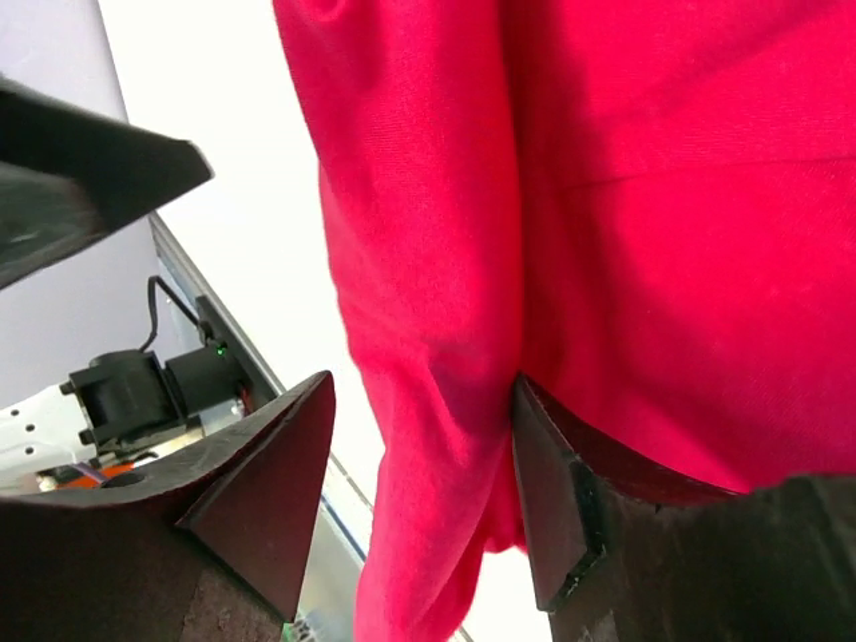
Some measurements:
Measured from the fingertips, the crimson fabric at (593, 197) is 2.7 inches away.
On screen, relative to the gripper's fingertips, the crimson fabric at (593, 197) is higher.
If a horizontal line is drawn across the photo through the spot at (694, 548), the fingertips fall above it.
